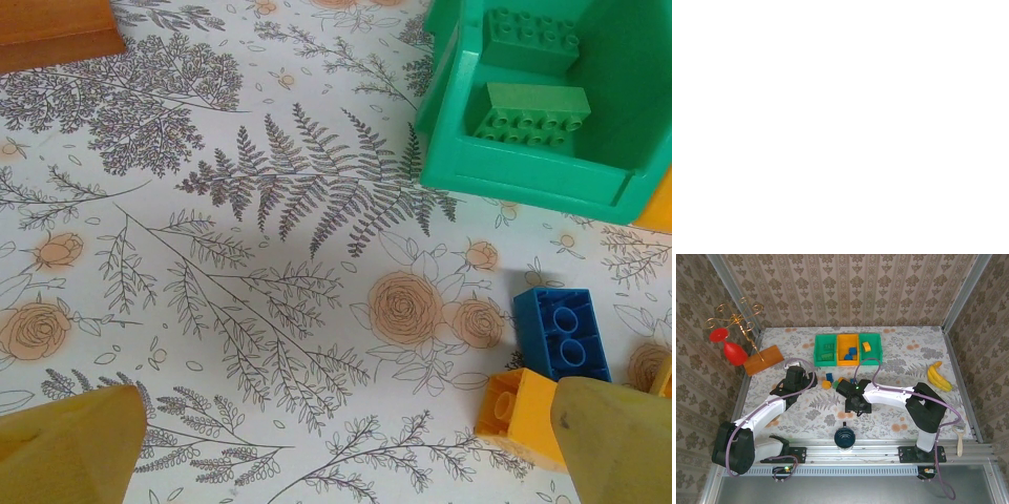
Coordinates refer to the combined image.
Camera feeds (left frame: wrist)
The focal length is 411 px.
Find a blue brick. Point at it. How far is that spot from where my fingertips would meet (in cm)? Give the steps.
Where the fingertips would meet: pixel (347, 402), depth ≈ 9.4 cm
Blue brick: pixel (562, 337), depth ≈ 19.9 cm
Ahead = object depth - fingertip depth = 19.9 - 9.4 = 10.5 cm
Right of the fingertips ≈ 10.8 cm
Down from the fingertips ≈ 0.7 cm
Total distance = √(ahead² + right² + down²) = √(10.5² + 10.8² + 0.7²) = 15.1 cm
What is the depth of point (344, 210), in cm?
23.1
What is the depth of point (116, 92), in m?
0.238
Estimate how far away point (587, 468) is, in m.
0.082
